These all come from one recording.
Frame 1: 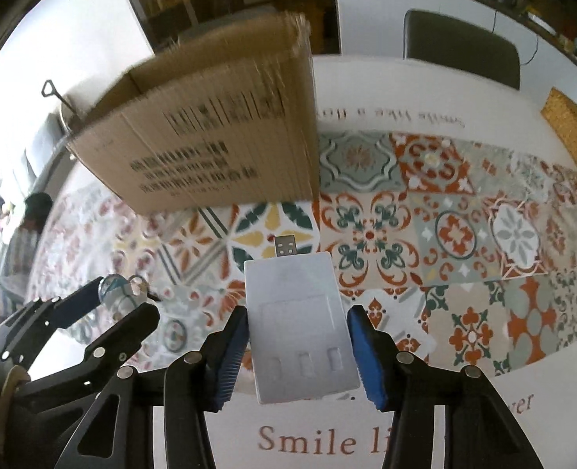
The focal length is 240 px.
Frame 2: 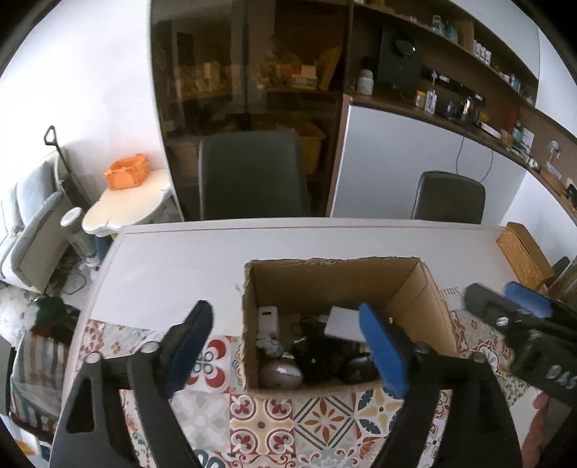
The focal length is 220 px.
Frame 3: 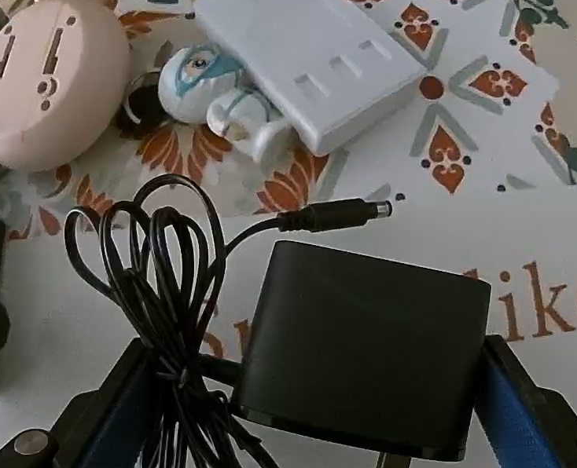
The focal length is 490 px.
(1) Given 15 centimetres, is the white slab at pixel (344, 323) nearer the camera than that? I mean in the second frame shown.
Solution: no
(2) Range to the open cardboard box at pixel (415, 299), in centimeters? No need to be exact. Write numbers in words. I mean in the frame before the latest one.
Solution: twenty-seven centimetres
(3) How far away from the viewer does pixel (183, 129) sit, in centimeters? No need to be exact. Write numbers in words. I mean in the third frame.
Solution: seventeen centimetres
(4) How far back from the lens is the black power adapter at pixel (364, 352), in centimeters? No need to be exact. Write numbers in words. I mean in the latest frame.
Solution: ten centimetres
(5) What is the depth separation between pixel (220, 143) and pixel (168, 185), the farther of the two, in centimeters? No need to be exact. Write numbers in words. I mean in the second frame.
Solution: forty-two centimetres
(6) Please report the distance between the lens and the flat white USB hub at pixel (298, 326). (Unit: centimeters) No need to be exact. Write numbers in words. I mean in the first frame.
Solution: ten centimetres
